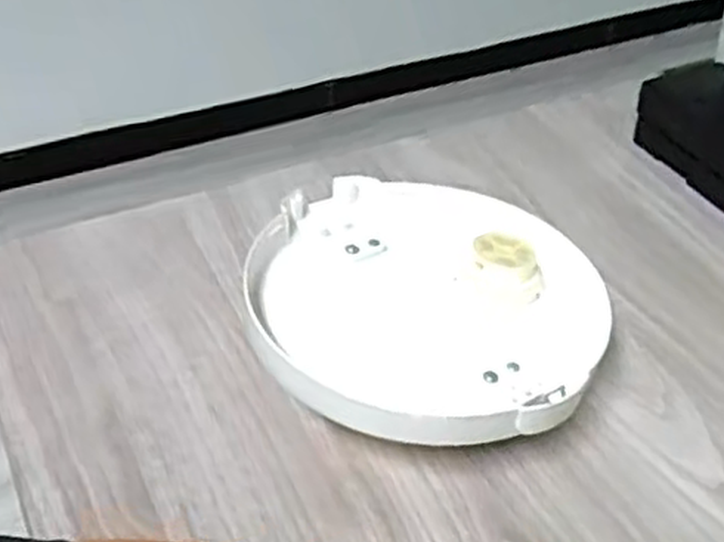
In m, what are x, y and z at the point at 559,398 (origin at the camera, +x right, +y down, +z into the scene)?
(0.099, 0.064, 0.453)

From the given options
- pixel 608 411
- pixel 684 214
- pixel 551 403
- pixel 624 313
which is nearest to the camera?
pixel 551 403

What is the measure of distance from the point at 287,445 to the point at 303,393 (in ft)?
0.243

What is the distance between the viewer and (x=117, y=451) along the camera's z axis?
1.673ft

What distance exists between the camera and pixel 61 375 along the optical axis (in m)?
0.550

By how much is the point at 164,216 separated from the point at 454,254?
209 mm

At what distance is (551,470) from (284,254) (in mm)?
210

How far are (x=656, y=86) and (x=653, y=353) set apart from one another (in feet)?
0.869

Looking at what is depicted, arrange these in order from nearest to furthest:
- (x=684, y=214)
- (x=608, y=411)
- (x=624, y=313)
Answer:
(x=608, y=411)
(x=624, y=313)
(x=684, y=214)

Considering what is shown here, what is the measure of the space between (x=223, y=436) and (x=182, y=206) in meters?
0.195

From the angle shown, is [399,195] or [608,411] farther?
[399,195]

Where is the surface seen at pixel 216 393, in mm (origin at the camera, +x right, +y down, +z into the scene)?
(-83, 71, 540)

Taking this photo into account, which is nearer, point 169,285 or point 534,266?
point 534,266

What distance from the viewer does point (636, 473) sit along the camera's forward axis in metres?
0.486

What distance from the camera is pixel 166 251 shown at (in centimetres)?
62.1

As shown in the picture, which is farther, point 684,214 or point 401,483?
point 684,214

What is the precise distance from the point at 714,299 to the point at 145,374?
36.5 cm

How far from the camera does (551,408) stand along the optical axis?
45.3cm

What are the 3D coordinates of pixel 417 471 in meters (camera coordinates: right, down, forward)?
(0.030, 0.107, 0.486)

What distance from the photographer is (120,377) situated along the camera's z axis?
54.4 cm

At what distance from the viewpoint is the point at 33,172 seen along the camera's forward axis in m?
1.828

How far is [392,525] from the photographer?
0.470 meters

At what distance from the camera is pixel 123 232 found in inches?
24.89
